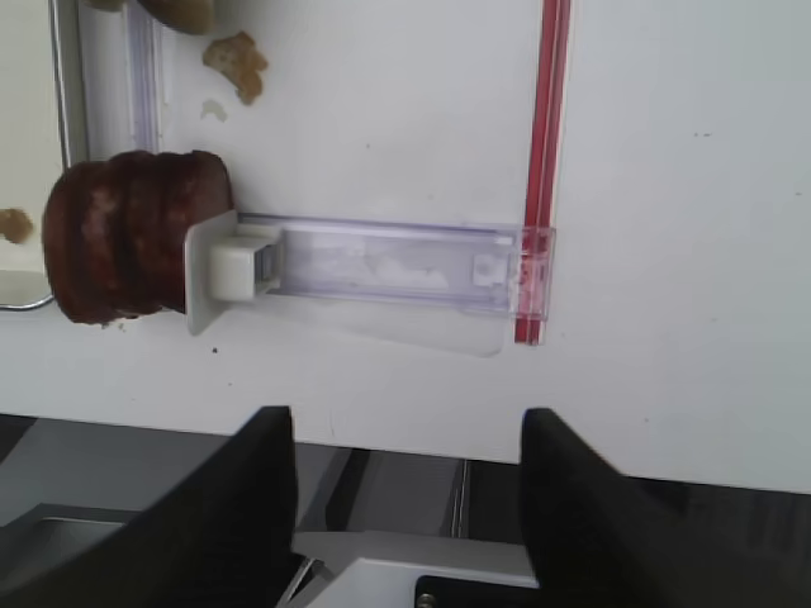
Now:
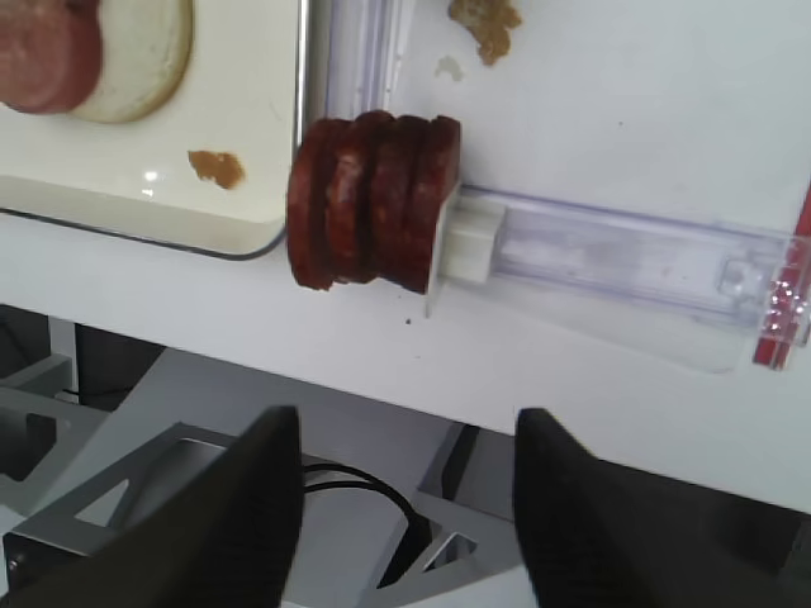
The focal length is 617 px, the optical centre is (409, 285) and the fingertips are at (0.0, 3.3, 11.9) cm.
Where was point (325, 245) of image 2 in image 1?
[90, 279]
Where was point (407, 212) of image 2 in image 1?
[162, 238]
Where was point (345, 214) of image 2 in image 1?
[100, 247]
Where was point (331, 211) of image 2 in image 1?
[88, 245]
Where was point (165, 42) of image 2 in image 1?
out of view
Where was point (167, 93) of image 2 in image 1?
out of view
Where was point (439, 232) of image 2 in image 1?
[189, 253]
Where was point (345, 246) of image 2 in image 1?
[106, 277]
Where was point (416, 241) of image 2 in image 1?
[173, 265]
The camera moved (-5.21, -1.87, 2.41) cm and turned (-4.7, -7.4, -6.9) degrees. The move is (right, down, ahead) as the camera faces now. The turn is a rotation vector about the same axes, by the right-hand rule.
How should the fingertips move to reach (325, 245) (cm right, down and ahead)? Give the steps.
Same point in image 1: (90, 279)
Lens distortion: small
With the camera's turn undone = (90, 279) rotated by (4.7, 7.4, 6.9) degrees = (189, 198)
Parallax in x = 189 − 325 = -136 px
Pixels from centre = 189 − 409 = -220 px
Depth = (focal length × move right − pixels from centre × move ahead) / parallax = (617 × (-5.21) − (-220) × 2.41) / (-136) = (-3214.57 − (-530.2)) / (-136) = -2684.37 / (-136) = 19.7 cm
Right of the camera = (x − centre x) × depth / focal length = (325 − 409) × 19.7 / 617 = -2.7 cm
Down from the camera = (y − centre y) × depth / focal length = (245 − 285) × 19.7 / 617 = -1.3 cm
From the fingertips = (right, down, depth) − fingertips = (-2.7, -1.3, 19.7) − (0.0, 3.3, 11.9) = (-2.7, -4.6, 7.8) cm
Between the fingers? no
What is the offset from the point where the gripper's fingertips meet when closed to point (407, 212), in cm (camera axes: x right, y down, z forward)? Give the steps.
Same point in image 1: (162, 238)
Lens distortion: small
With the camera's turn undone = (162, 238) rotated by (4.7, 7.4, 6.9) degrees = (258, 166)
Parallax in x = 258 − 407 = -149 px
Pixels from centre = 258 − 409 = -151 px
Depth = (focal length × move right − pixels from centre × move ahead) / parallax = (617 × (-5.21) − (-151) × 2.41) / (-149) = (-3214.57 − (-363.91)) / (-149) = -2850.66 / (-149) = 19.1 cm
Right of the camera = (x − centre x) × depth / focal length = (407 − 409) × 19.1 / 617 = -0.1 cm
Down from the camera = (y − centre y) × depth / focal length = (212 − 285) × 19.1 / 617 = -2.3 cm
From the fingertips = (right, down, depth) − fingertips = (-0.1, -2.3, 19.1) − (0.0, 3.3, 11.9) = (-0.1, -5.6, 7.2) cm
Between the fingers? no
